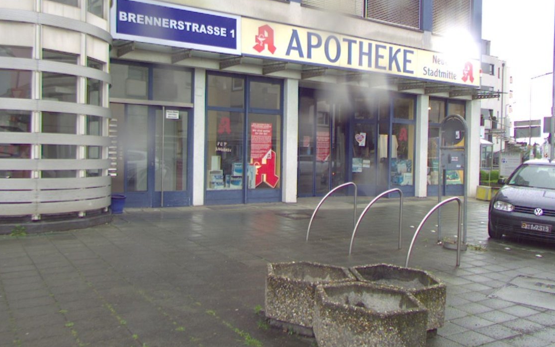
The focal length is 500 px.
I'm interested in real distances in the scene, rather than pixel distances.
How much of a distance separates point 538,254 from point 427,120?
26.6 feet

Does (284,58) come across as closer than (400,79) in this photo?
Yes

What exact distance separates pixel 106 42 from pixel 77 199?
2.66 m

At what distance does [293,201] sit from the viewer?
12.6 m

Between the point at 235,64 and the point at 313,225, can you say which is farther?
the point at 235,64

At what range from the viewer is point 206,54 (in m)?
11.1

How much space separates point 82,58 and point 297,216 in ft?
16.3

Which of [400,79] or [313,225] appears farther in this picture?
[400,79]

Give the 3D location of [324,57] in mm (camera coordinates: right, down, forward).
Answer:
(1193, -2860, 12808)

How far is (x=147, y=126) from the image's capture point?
10.6 m

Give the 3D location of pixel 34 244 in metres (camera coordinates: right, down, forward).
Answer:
(-3.57, 1.00, 7.21)

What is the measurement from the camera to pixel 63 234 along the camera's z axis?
7.29 m

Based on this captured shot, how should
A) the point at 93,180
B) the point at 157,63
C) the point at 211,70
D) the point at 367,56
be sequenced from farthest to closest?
1. the point at 367,56
2. the point at 211,70
3. the point at 157,63
4. the point at 93,180

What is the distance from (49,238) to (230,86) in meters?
8.00

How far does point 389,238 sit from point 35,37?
6.22 meters

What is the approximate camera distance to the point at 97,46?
820cm

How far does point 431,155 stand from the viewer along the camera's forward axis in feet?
56.0

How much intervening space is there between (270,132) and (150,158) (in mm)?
3188

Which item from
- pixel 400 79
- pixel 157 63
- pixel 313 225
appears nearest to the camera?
pixel 313 225

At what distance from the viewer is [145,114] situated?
416 inches

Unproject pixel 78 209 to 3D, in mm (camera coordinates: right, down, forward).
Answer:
(-3167, 548, 7807)

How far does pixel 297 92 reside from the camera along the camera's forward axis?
14.3 m

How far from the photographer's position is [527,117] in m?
45.4
